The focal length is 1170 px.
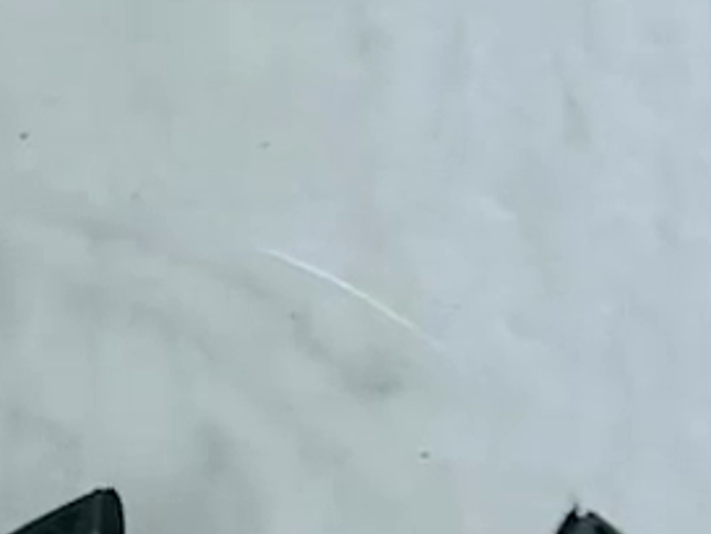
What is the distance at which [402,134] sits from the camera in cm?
20.4

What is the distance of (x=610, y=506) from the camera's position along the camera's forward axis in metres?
0.18

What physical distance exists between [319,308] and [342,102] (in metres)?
0.04

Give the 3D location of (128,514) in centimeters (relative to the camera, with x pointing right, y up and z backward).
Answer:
(-3.2, -3.5, -16.2)

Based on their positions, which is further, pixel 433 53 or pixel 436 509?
pixel 433 53

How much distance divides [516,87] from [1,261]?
0.10 metres

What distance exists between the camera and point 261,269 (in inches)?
7.30

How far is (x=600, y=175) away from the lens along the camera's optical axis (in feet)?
0.69

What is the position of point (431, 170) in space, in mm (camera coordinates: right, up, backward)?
(12, 16, -203)

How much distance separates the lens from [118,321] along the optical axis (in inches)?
6.87

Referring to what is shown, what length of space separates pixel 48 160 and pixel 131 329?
0.03 meters

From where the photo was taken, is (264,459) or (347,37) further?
(347,37)

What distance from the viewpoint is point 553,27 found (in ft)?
0.73

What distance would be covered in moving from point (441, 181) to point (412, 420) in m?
0.04

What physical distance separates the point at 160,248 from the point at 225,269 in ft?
0.04

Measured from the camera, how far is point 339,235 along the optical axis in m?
0.19

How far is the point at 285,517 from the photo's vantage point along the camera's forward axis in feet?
0.55

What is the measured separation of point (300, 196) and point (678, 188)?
0.07 m

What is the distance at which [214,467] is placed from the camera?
0.17 meters

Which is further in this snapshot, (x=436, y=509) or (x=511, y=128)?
(x=511, y=128)

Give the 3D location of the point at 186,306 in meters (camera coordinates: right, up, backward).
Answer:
(-0.026, -0.006, -0.179)
